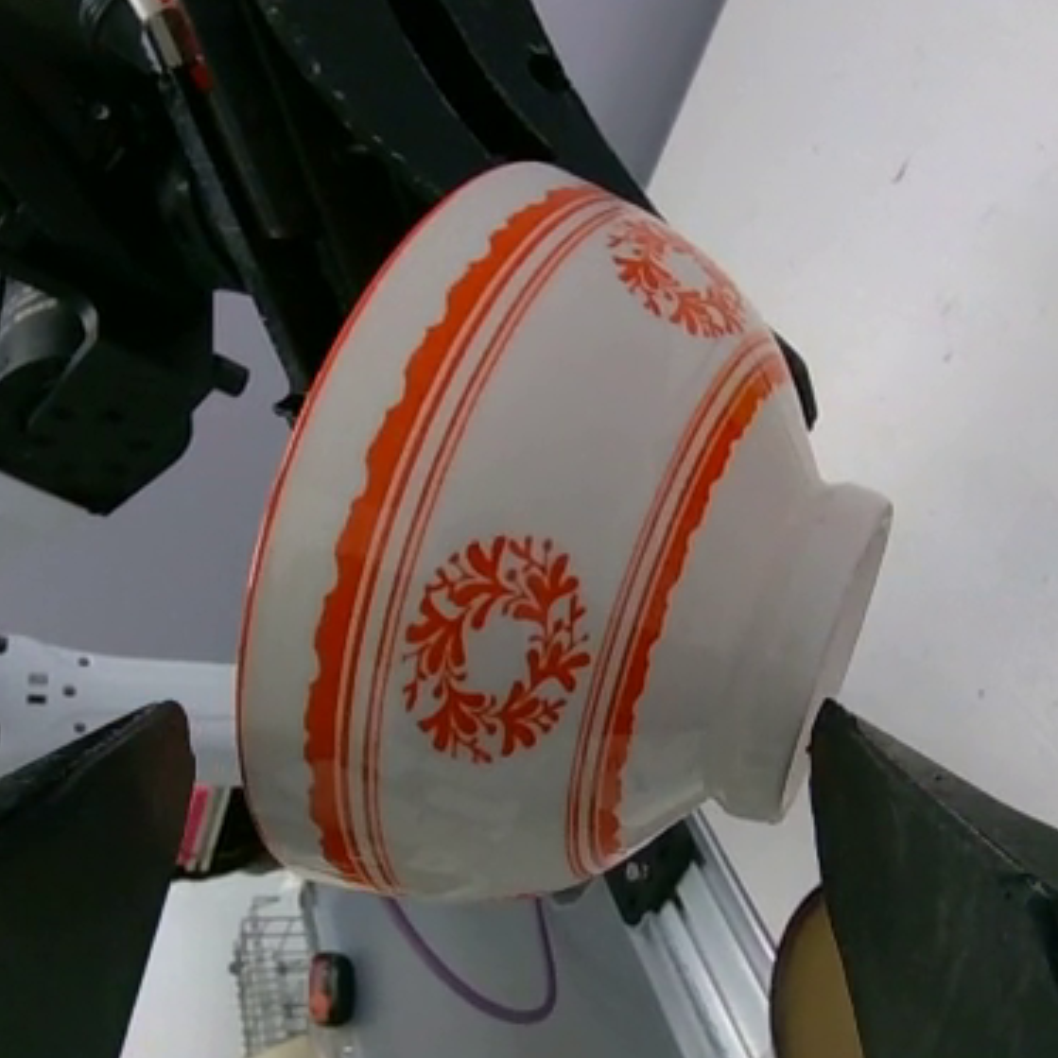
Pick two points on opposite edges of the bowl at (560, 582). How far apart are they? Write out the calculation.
Actual size: about 9.4 cm
Edges: (437, 898), (686, 243)
Size in the image = sqrt((686 - 437)^2 + (898 - 243)^2) = 701 px
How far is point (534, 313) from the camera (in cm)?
13.0
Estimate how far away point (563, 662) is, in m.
0.131
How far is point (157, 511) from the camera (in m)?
0.799
